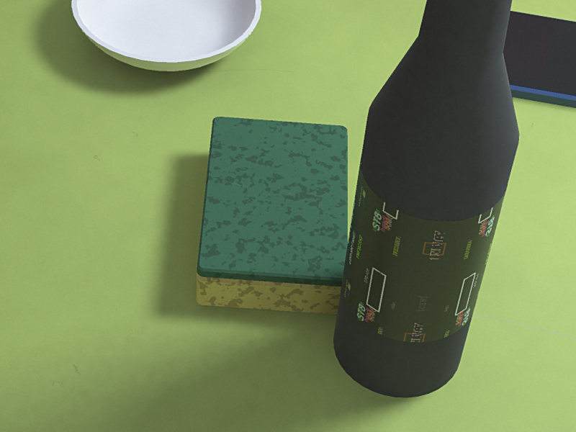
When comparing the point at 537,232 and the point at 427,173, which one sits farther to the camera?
the point at 537,232

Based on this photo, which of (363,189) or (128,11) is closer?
(363,189)

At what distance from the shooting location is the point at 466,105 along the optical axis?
1.585 feet

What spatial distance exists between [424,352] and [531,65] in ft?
0.813

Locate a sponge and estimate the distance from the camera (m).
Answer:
[274, 216], 0.631 m

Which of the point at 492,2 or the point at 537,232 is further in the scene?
the point at 537,232

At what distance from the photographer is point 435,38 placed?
473 millimetres

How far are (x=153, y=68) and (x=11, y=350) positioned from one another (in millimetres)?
193

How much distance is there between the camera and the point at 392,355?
0.574 meters

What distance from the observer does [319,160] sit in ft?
2.165

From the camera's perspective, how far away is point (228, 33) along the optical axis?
29.83 inches

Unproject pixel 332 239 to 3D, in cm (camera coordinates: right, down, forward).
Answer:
(2.1, 1.1, 62.3)

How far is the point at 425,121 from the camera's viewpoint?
48.9 centimetres

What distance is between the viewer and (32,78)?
28.71 inches

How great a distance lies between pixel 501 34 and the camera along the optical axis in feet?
1.550

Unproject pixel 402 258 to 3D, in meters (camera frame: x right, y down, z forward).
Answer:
(0.046, 0.017, 0.531)

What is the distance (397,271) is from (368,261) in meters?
0.015

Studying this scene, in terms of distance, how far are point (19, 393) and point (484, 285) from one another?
22.9 cm
